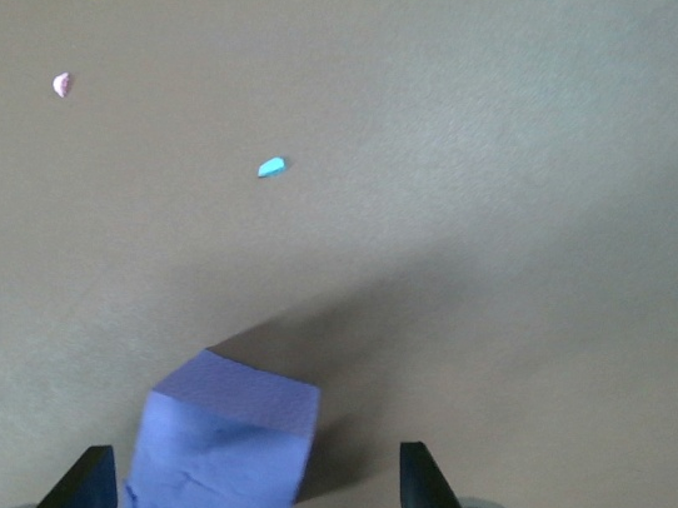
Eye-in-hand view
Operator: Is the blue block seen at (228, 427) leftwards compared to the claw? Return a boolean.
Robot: True
